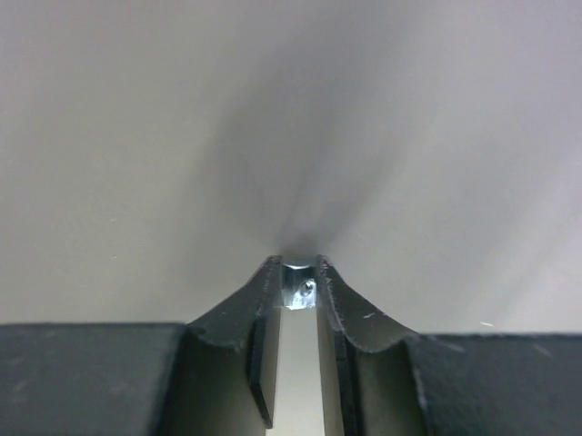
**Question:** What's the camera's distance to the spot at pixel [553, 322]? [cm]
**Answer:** 17.8

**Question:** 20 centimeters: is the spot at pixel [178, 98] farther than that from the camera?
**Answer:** nope

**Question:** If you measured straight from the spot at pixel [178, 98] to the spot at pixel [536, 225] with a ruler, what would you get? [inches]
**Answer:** 6.6

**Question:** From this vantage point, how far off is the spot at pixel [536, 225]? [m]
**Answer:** 0.165

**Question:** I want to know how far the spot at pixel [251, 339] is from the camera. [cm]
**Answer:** 6.8

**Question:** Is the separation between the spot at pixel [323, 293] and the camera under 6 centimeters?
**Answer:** nope

